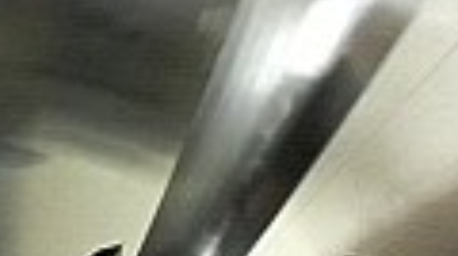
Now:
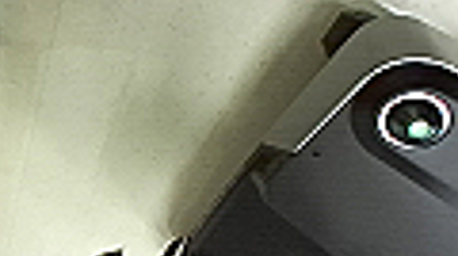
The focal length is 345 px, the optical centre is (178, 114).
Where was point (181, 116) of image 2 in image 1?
[381, 176]
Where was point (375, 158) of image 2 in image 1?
out of view
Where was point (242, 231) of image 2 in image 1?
out of view
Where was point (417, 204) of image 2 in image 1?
out of view
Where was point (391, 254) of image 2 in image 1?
out of view
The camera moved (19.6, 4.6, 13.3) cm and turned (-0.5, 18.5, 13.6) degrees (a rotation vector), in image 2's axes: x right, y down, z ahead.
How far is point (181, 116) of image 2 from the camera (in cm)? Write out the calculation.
Same point in image 1: (381, 176)
Lens distortion: small
With the camera's turn undone = (381, 176) rotated by (0.5, -18.5, -13.6) degrees = (259, 134)
Disparity in x = 259 - 181 = 78 px
Pixels from centre = 259 - 178 = 81 px
Depth = (focal length * move right - pixels from centre * move ahead) / disparity = (345 * 19.6 - 81 * 13.3) / 78 = (6762 - 1077.3) / 78 = 5684.7 / 78 = 72.9 cm
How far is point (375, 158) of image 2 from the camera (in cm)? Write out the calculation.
Same point in image 1: out of view, so can't triangulate
Estimated depth: about 33.7 cm
